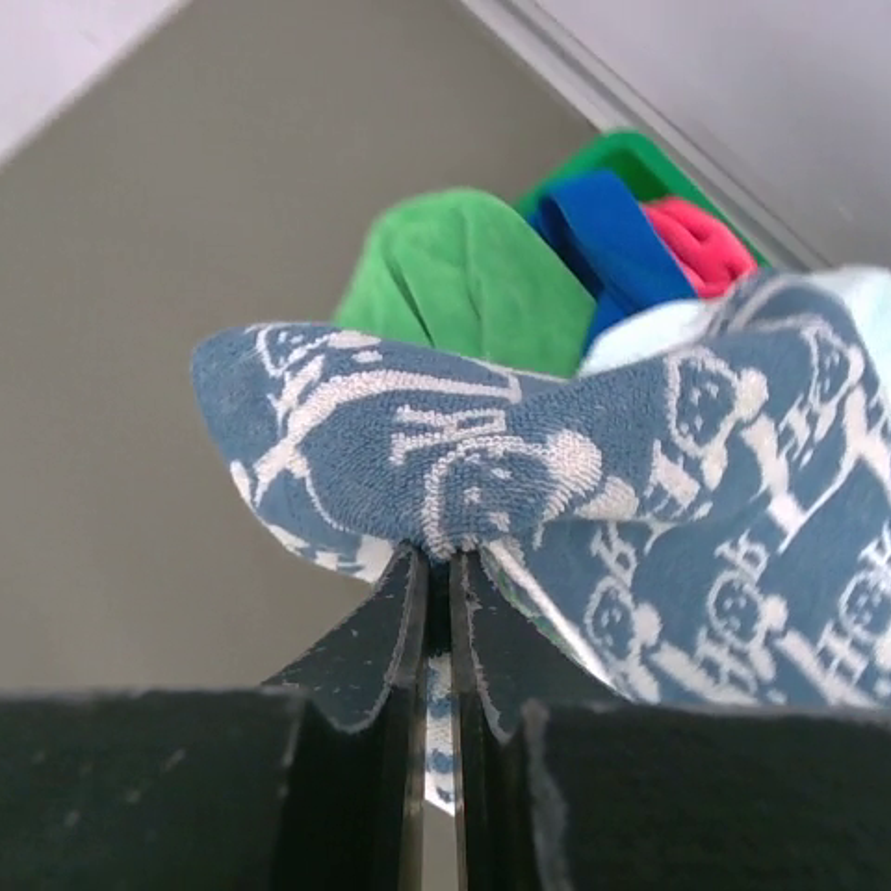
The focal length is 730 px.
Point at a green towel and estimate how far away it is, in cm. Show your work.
Position in the image: (453, 277)
Edges: (365, 248), (592, 303)
Size in the image = sqrt((592 - 365)**2 + (303 - 248)**2) = 234 px
Actual size ~ 12.4 cm
Depth = focal length * actual size / size in the image = 730 * 12.4 / 234 = 38.7 cm
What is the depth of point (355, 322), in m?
0.388
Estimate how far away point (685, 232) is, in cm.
35.1
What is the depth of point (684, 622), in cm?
17.4
